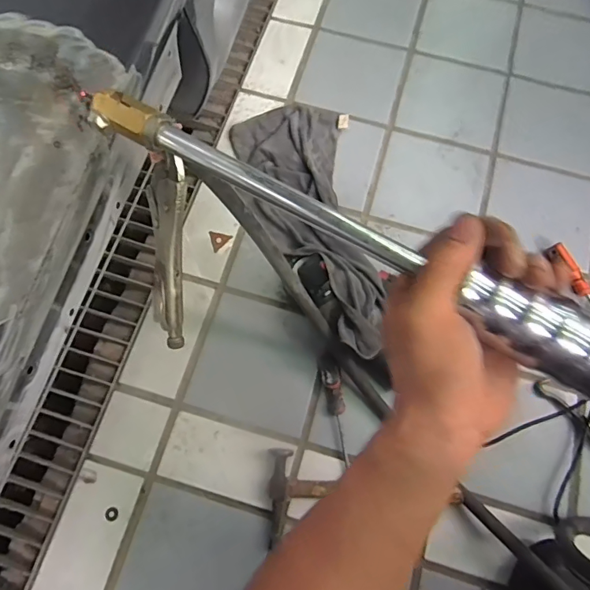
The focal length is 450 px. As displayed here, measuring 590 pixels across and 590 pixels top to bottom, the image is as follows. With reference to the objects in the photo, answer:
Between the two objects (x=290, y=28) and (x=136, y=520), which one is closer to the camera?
(x=136, y=520)

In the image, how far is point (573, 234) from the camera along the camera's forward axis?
836 millimetres

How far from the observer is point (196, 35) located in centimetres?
48.4

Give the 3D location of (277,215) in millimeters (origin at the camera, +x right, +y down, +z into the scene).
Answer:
(-31, -147, 829)

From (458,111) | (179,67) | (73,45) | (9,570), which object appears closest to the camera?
(73,45)

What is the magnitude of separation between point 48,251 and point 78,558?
56.8cm

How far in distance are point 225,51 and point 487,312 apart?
0.465 m

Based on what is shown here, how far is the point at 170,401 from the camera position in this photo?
28.79 inches

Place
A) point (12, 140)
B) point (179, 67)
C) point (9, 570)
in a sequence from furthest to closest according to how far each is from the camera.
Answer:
point (9, 570) > point (179, 67) > point (12, 140)

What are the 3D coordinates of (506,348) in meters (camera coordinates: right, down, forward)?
(0.119, 0.030, 0.252)

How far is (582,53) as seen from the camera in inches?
40.19

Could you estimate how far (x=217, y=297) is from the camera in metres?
0.787

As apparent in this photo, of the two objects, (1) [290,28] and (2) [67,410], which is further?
(1) [290,28]

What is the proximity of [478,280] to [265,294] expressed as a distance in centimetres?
56.1

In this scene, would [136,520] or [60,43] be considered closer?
[60,43]

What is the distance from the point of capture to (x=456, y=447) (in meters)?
0.247

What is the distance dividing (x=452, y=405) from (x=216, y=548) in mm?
564

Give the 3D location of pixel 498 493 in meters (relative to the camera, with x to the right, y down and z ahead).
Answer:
(0.318, 0.311, 0.703)

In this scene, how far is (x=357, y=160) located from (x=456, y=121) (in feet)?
0.807

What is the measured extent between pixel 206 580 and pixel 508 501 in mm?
470

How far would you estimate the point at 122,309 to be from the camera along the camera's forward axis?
793 millimetres

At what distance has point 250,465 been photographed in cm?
70.3

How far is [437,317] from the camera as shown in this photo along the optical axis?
0.230 meters
